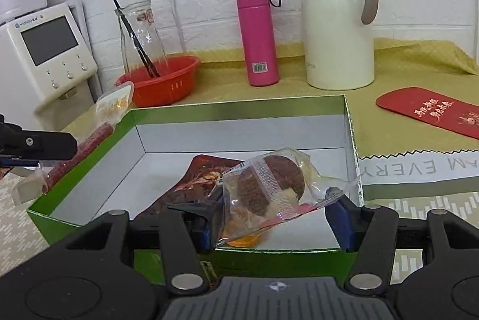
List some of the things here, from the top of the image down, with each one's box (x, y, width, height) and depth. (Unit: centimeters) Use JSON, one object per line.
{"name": "glass carafe", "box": [115, 0, 51, 82], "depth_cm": 56.4}
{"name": "red plastic basket", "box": [115, 56, 86, 51], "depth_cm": 55.2}
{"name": "green white box", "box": [28, 95, 331, 188], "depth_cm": 39.5}
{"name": "dark red snack bag", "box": [136, 154, 106, 65], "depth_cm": 32.4}

